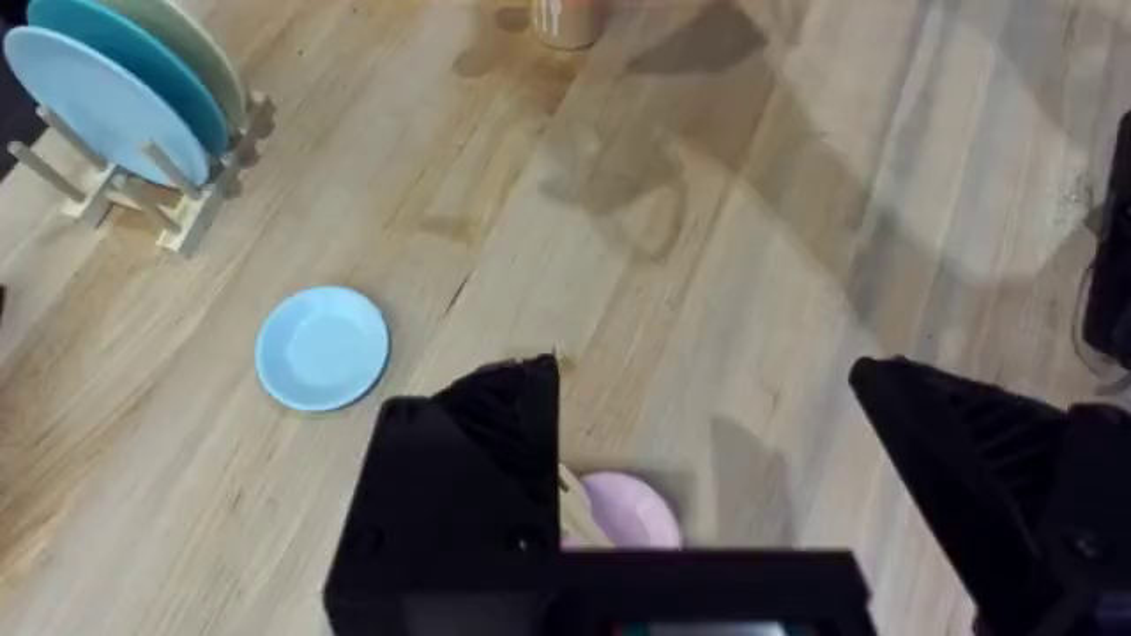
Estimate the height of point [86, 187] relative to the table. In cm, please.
1.6
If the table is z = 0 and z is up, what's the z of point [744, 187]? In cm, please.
0.0
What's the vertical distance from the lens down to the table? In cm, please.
38.8
